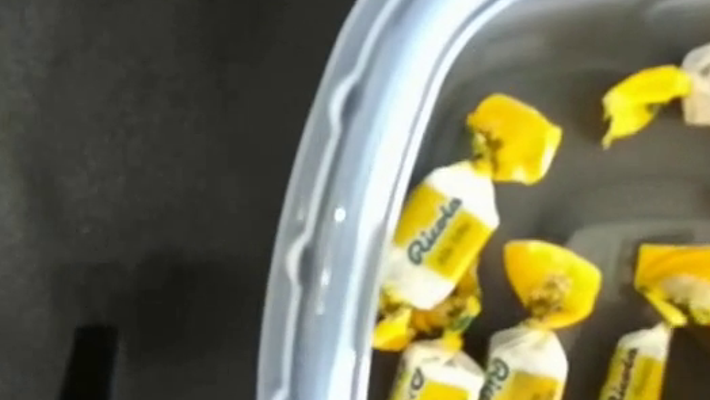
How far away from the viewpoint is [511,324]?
0.210m

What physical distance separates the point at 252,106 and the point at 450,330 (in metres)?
0.060

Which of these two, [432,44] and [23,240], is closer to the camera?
[432,44]

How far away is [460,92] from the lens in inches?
7.91

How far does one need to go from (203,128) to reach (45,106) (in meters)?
0.032

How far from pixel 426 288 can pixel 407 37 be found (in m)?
0.051

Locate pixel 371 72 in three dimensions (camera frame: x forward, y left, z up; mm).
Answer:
(162, -2, 20)

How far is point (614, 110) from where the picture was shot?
8.07 inches

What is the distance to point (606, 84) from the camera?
0.686ft

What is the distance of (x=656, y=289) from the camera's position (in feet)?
0.695

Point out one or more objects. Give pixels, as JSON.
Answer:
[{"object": "clear rounded-square plastic tub", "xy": [310, 288]}]

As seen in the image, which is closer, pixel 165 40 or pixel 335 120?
pixel 335 120

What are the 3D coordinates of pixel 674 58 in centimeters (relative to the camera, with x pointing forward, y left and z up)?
(20.9, -6.2, 2.7)

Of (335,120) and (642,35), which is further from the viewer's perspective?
(642,35)

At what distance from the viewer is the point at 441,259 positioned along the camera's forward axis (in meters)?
0.190

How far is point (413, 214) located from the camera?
0.628 ft

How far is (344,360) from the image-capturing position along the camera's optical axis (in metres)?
0.159
